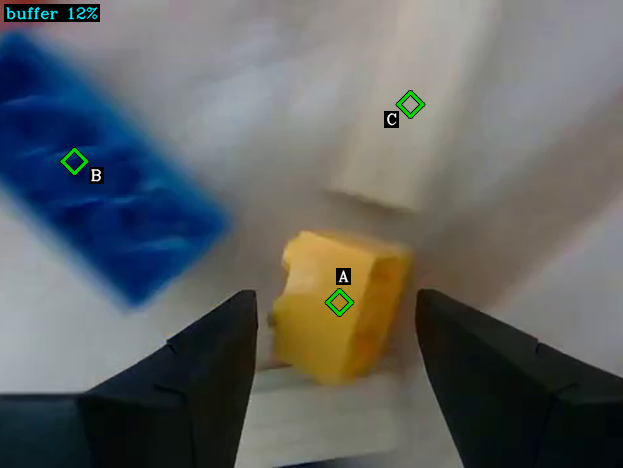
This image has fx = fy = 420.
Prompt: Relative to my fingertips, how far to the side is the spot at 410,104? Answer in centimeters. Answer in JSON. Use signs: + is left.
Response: {"left_cm": -2}

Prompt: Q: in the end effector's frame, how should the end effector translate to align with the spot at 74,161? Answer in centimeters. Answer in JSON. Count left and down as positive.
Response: {"left_cm": 6, "down_cm": -4}

